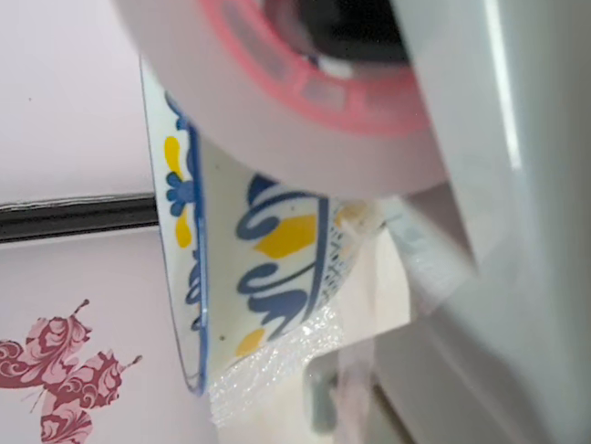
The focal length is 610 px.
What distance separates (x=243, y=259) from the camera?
133mm

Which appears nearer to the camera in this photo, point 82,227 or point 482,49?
point 482,49

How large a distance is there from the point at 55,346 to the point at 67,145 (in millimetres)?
246

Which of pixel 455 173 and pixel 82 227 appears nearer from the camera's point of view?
pixel 455 173

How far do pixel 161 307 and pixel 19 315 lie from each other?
0.156 meters

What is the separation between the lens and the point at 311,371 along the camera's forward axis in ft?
0.312

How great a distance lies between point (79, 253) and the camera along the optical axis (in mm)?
909

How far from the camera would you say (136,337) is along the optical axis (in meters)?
0.887

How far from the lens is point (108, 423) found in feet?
2.800

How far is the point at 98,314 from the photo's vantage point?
0.889m

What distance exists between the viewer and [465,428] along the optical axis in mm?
71

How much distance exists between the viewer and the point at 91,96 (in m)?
0.700

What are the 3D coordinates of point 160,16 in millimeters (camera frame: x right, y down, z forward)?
(-11, -17, 61)

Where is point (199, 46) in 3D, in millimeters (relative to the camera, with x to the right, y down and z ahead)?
(-8, -15, 62)

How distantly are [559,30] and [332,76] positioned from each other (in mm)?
26

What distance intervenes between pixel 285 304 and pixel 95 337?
0.775 m

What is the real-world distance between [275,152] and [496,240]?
24 mm

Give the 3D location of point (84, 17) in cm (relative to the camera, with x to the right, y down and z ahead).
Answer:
(-16.5, -15.9, 59.3)

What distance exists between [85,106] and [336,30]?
2.266 feet

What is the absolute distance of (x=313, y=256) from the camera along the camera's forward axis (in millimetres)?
145
